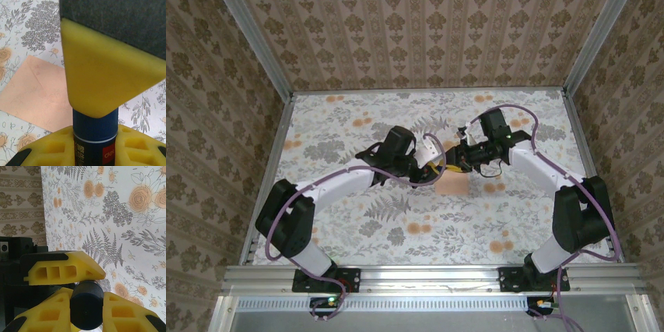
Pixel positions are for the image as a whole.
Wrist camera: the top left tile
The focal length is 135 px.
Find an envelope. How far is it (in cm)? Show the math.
Pixel: (32, 93)
Opposite edges: (29, 122), (53, 64)
Apparent size = √((53 - 29)² + (122 - 64)²) = 63 px
Physical size ≈ 11.1 cm
Depth = focal length · physical size / apparent size = 135 · 11.1 / 63 = 23.8 cm
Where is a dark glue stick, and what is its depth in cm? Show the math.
Pixel: (94, 148)
Opposite edges: (73, 137), (116, 137)
Apparent size = 116 - 73 = 43 px
Physical size ≈ 2.3 cm
Depth = focal length · physical size / apparent size = 135 · 2.3 / 43 = 7.2 cm
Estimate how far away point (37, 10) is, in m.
0.315
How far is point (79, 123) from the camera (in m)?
0.069
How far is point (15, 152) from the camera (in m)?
0.062
